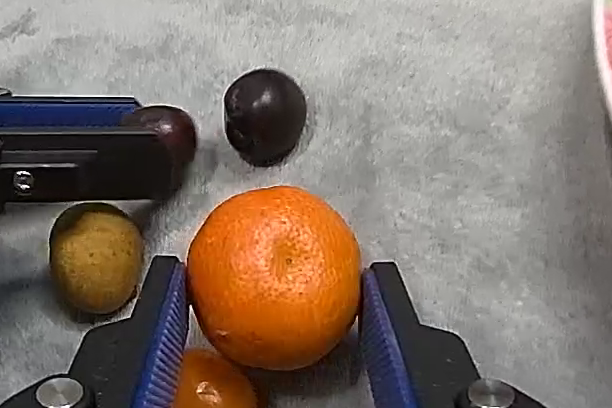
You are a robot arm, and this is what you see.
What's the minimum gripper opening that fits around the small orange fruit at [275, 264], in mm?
About 34mm across.
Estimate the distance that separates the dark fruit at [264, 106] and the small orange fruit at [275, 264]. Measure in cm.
The distance is about 6cm.
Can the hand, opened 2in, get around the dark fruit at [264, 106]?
Yes.
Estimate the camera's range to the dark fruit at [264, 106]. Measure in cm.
16cm from the camera.
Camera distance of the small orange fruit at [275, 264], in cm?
About 11cm.
